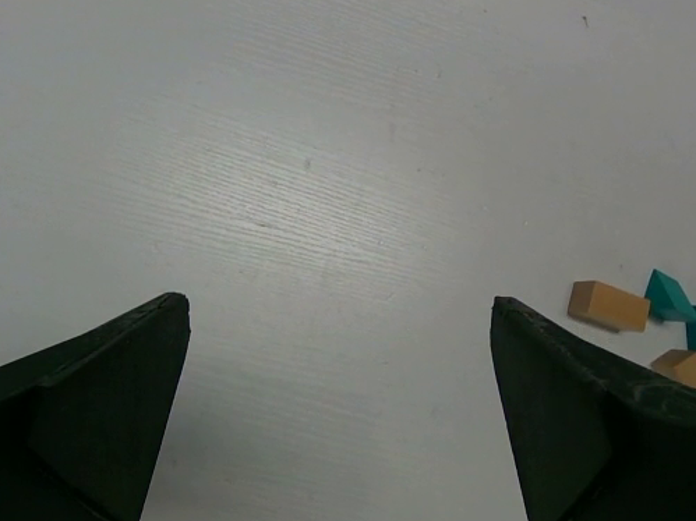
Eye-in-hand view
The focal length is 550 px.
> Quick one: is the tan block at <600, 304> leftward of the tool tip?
No.
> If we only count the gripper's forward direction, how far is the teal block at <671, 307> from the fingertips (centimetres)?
14.2 cm.
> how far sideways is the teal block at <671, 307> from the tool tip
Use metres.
Right: 0.239 m.
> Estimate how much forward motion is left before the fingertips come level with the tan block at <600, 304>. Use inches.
5.3 in.
